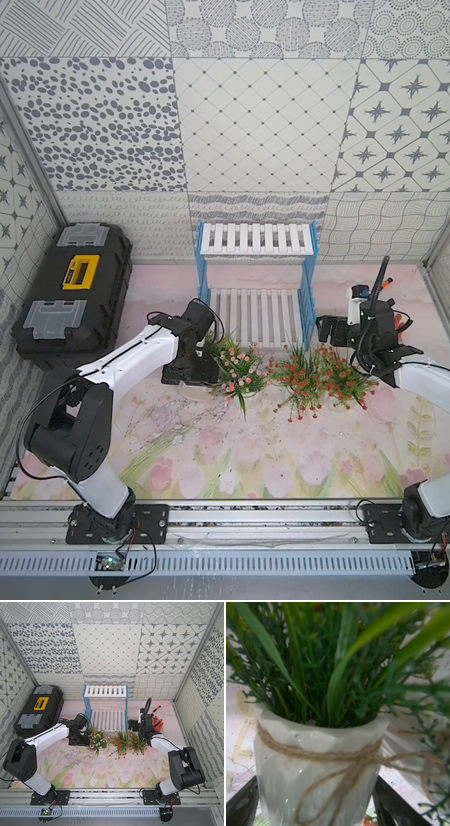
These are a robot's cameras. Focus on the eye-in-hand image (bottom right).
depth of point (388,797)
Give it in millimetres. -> 81 millimetres
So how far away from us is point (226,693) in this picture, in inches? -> 4 inches
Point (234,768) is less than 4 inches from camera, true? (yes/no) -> no
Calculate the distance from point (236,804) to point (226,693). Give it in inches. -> 4 inches
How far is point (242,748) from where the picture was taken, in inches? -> 5 inches
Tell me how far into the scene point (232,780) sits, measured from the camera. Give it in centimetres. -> 14 centimetres
